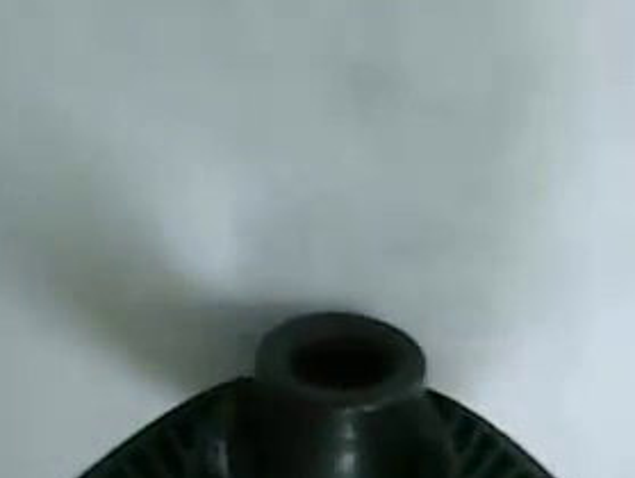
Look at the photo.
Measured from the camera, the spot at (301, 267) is 12.6 cm away.
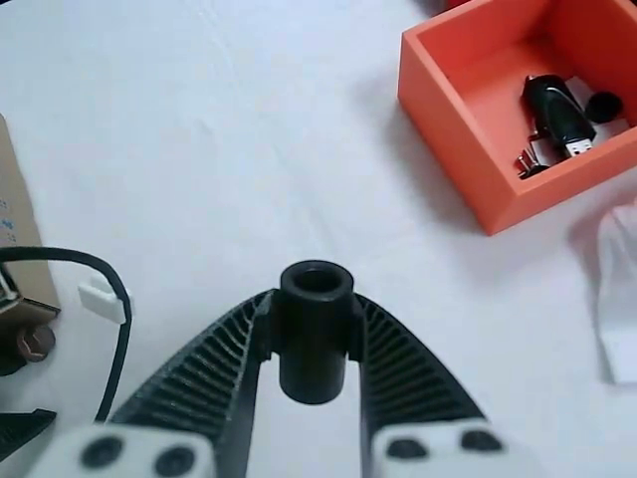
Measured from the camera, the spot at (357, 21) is 29.3 cm away.
